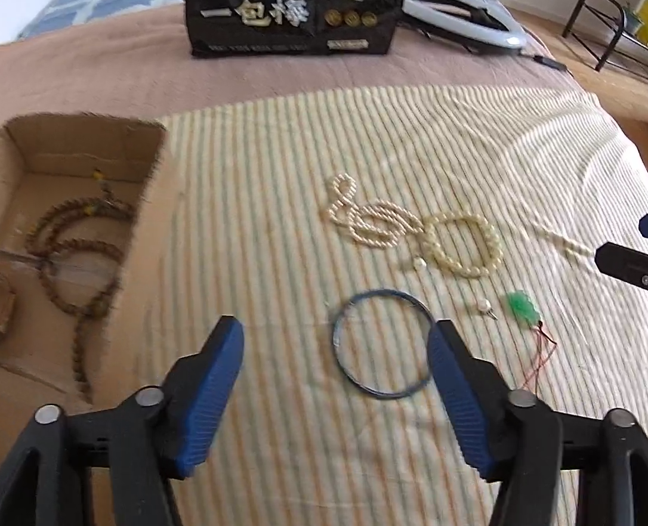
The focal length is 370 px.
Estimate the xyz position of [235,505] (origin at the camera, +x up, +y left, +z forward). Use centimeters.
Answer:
(-13.6, 4.9, 16.8)

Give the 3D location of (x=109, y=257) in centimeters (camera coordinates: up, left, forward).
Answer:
(0.1, 14.3, 21.7)

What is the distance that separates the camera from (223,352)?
9.7 cm

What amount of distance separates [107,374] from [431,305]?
0.645 ft

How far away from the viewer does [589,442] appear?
2.34 inches

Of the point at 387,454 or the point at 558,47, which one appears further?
the point at 558,47

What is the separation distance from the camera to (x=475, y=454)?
7.0 cm

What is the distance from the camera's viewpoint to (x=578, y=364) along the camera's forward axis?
22.6 centimetres

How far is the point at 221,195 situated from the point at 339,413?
170 millimetres

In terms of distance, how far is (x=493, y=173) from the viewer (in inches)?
11.77

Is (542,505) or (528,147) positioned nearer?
(542,505)

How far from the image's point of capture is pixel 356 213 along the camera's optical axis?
0.264 meters

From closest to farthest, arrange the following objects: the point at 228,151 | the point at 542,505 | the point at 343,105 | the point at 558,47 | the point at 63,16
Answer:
the point at 542,505 < the point at 228,151 < the point at 343,105 < the point at 63,16 < the point at 558,47

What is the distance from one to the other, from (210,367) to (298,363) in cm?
12.6

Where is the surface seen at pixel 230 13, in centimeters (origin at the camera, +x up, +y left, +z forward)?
(25.0, 9.8, 30.1)

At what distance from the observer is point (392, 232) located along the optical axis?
0.255 m

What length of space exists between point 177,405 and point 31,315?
0.659 ft

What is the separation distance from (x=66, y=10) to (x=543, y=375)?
872mm

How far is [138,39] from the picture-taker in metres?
0.357

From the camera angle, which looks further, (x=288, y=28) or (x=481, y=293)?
(x=288, y=28)

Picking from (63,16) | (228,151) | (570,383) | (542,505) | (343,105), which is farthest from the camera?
(63,16)

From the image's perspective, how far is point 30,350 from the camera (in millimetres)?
179

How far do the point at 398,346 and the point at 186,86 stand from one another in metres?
0.306
